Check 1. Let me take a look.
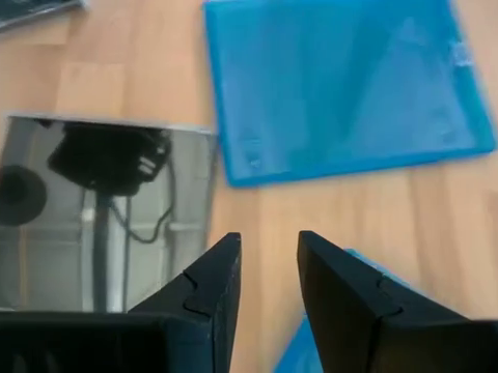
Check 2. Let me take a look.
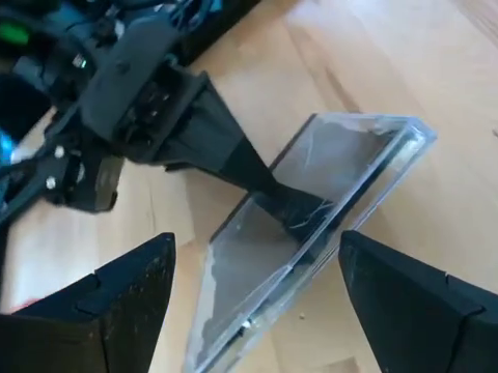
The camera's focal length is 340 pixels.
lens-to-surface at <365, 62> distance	23.8 centimetres.
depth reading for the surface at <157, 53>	13.7 centimetres.
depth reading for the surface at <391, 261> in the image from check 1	20.4 centimetres.
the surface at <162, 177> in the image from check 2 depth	33.8 centimetres.
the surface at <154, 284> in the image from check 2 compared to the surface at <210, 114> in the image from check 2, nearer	The surface at <154, 284> in the image from check 2.
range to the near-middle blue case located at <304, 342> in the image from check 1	18.5 centimetres.
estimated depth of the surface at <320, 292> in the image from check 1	8.6 centimetres.
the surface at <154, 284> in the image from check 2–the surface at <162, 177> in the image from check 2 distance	26.9 centimetres.
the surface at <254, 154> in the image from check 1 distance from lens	21.7 centimetres.
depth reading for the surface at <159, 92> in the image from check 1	23.0 centimetres.
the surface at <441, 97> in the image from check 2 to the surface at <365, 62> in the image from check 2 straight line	6.0 centimetres.
